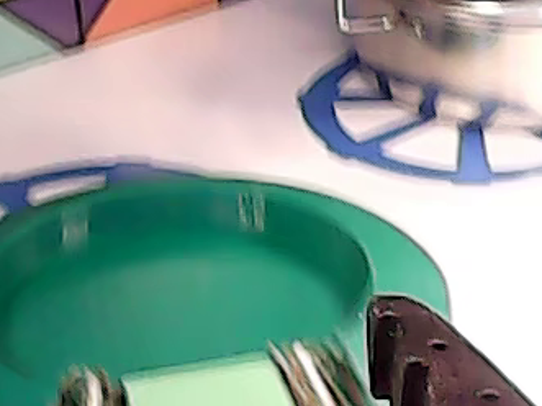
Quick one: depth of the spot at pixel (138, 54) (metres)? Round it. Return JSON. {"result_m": 0.42}
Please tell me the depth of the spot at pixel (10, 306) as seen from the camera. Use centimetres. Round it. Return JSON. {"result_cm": 27}
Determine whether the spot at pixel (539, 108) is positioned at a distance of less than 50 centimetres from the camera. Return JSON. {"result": true}
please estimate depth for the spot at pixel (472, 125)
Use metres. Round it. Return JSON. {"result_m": 0.36}
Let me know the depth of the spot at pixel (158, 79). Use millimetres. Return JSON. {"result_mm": 405}
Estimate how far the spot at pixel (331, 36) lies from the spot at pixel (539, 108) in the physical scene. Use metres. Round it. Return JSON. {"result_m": 0.11}
